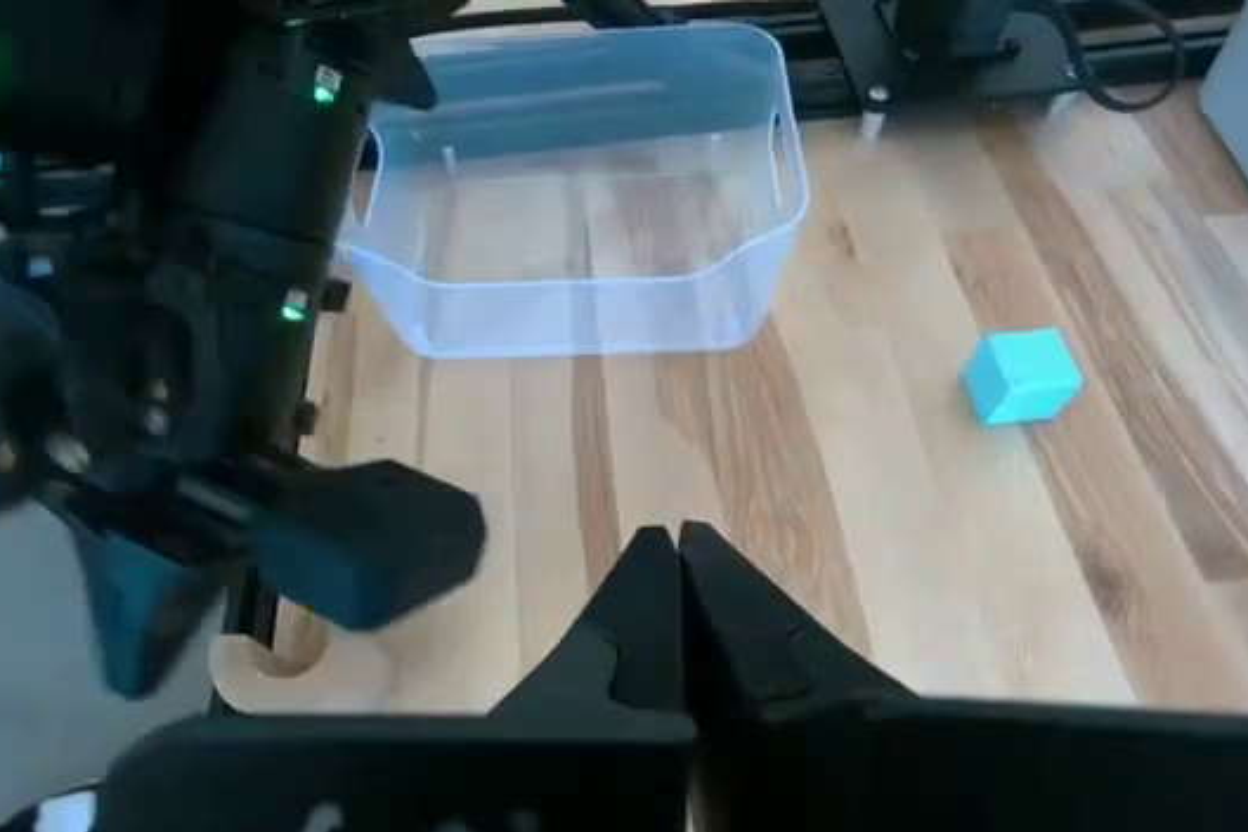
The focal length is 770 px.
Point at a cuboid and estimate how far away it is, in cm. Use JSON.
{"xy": [1022, 377], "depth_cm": 31.0}
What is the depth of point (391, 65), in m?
0.21
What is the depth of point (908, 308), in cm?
36.7
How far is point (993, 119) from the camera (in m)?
0.43
